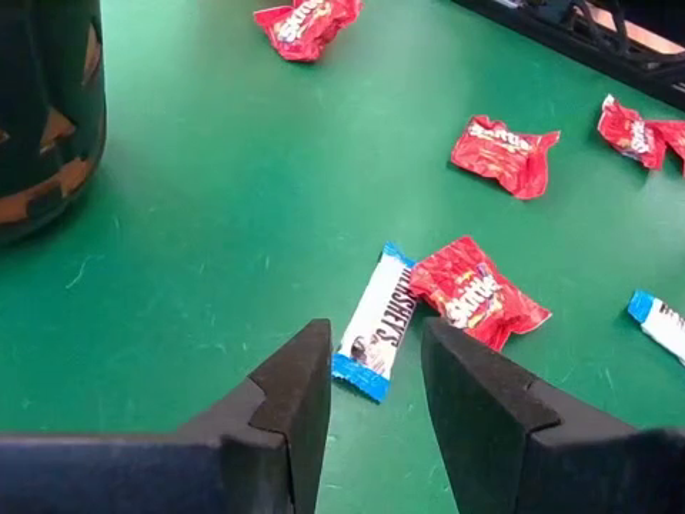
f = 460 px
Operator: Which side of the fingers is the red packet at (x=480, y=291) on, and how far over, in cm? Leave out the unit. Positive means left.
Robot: -7.2
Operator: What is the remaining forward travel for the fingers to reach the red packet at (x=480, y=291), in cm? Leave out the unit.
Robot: 15.3
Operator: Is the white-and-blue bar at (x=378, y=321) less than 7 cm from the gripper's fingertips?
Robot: no
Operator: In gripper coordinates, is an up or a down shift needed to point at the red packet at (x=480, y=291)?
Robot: down
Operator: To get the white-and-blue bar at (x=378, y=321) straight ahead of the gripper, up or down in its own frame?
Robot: down
